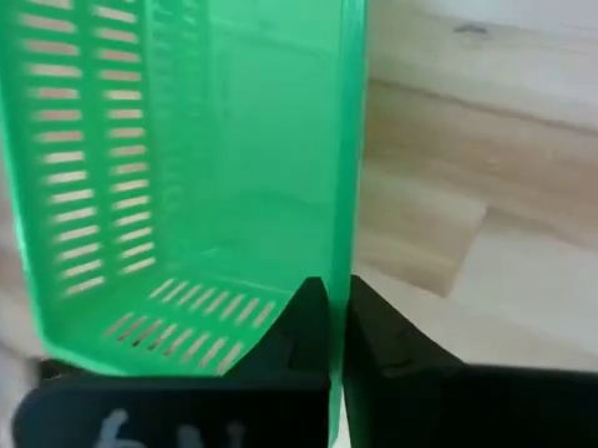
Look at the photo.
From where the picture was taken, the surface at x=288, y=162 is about 173 mm away.
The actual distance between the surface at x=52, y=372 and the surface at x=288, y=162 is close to 302 mm.
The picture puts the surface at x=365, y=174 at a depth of 186 mm.
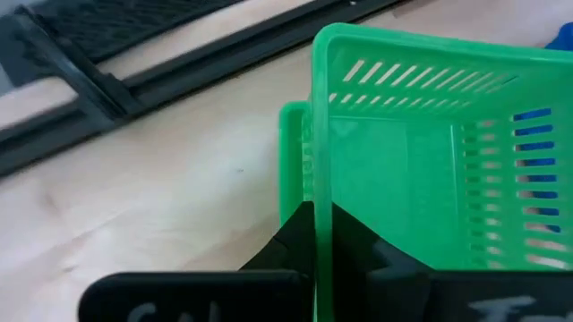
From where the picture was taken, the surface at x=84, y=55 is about 161 mm away.
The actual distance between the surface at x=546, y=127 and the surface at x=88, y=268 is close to 263 mm.
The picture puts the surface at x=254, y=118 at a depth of 197 mm.
